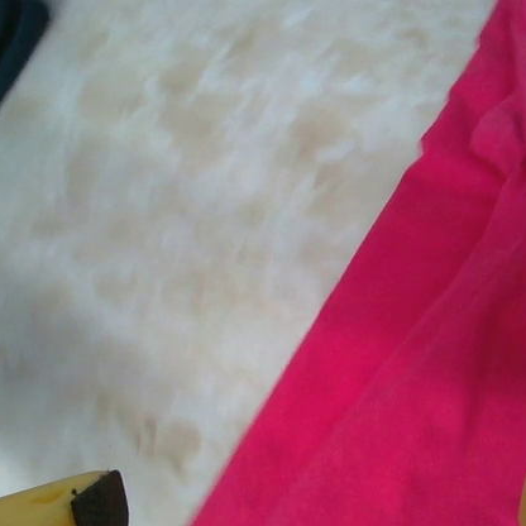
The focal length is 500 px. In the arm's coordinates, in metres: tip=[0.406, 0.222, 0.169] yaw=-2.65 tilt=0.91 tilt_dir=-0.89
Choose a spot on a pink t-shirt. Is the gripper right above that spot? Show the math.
Pink t-shirt: pixel (522, 329)
Where the gripper would land: (399, 520)
Error right in the picture: about 0.064 m
Error up in the picture: about 0.082 m
Picture right, in the arm's axes = (cos(yaw), sin(yaw)) = (cos(-2.65), sin(-2.65)) = (-0.882, -0.472)
Picture up, in the arm's axes = (-sin(yaw), cos(yaw)) = (0.472, -0.882)
Move = error right * picture right + error up * picture up = 0.064 * (-0.882, -0.472) + 0.082 * (0.472, -0.882) = (-0.018, -0.103) m
Target = tip + move = (0.406, 0.222) + (-0.018, -0.103) = (0.388, 0.119) m
Distance to move = sqrt((-0.018)^2 + (-0.103)^2) = 0.105 m
Lined up (within 0.02 m)? 0.105 >= 0.02, so no
